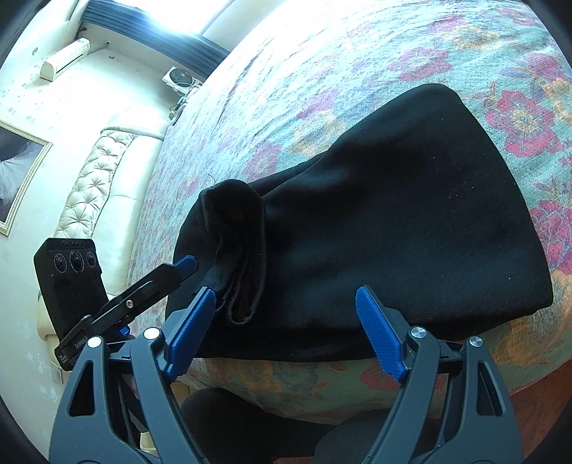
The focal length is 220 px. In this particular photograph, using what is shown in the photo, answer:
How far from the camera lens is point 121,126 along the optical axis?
1.25m

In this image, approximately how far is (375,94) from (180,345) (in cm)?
28.6

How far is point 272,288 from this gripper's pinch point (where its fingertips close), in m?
0.06

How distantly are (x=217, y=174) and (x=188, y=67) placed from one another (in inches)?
113.49

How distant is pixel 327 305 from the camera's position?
14.7cm

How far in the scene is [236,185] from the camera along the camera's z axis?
0.19 metres

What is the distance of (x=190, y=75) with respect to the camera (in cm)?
206.2

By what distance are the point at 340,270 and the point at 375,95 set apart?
204 mm

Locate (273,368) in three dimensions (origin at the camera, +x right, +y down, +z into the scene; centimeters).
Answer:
(-1.2, 14.1, 19.8)

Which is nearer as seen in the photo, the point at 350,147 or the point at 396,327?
the point at 396,327

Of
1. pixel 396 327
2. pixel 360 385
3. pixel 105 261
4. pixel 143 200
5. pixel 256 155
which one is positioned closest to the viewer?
pixel 396 327

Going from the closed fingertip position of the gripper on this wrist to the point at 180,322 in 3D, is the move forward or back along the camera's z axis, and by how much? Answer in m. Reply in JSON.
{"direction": "back", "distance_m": 0.048}

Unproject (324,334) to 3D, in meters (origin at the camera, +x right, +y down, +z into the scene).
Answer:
(0.029, 0.074, 0.148)

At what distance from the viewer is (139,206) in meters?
1.17

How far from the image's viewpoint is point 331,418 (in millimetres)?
145

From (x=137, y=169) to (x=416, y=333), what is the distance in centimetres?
167.1

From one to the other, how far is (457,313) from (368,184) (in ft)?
0.33

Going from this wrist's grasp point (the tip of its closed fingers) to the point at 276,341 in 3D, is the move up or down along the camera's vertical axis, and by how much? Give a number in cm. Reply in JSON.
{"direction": "down", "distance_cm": 5.8}

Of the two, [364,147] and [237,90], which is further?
[237,90]

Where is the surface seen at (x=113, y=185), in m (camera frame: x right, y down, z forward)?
(-1.159, -0.325, 1.130)

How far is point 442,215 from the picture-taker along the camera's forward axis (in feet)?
0.33

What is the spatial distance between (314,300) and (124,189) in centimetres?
151.6

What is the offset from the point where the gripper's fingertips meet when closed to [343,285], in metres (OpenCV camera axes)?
(0.039, -0.001, 0.015)

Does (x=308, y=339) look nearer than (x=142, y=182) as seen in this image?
Yes

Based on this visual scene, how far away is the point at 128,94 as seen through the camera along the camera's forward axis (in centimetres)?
161.8

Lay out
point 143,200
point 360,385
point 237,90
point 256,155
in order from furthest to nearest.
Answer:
point 143,200 → point 237,90 → point 256,155 → point 360,385

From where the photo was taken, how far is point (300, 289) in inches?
6.55
